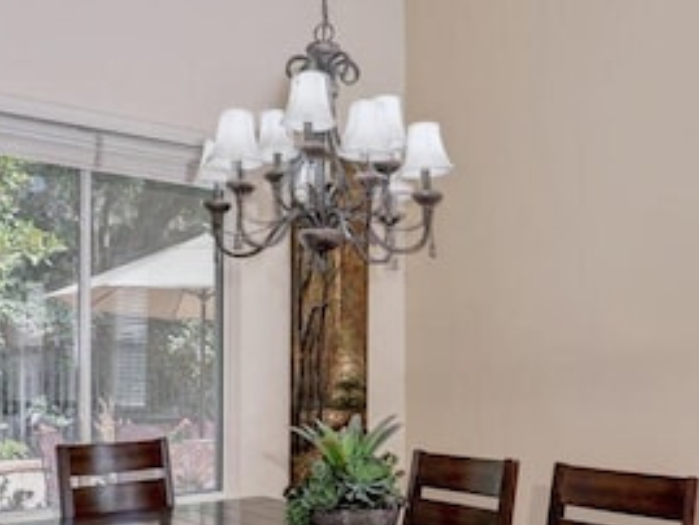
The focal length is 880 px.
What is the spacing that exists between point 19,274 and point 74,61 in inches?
37.2

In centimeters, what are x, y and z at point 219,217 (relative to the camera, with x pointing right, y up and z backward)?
(-38, 13, -264)

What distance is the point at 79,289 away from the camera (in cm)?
394

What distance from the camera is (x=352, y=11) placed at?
4.92 metres

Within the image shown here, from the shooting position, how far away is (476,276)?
14.8ft

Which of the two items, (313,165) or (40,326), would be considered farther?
(40,326)

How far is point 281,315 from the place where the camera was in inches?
177

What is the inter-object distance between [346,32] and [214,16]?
2.61 ft

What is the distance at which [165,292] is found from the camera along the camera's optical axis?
4.25 meters

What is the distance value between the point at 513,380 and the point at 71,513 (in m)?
2.28

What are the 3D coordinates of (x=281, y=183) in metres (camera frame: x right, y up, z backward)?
(-0.20, 0.23, -2.71)

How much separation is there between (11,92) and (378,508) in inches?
99.5

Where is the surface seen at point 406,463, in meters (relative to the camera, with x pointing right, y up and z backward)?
(0.32, -1.15, -4.91)

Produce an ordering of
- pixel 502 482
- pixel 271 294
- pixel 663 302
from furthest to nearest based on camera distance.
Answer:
pixel 271 294, pixel 663 302, pixel 502 482

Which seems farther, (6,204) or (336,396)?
(336,396)

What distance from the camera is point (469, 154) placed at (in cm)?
463

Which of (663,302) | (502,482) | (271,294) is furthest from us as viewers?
(271,294)

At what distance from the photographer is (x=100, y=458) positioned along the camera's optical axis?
9.80 feet

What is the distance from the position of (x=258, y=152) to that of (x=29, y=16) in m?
1.71

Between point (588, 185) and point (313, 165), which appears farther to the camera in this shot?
point (588, 185)

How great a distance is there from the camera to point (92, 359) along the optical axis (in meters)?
3.94

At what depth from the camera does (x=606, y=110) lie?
4.01m

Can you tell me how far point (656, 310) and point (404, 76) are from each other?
2.09 meters
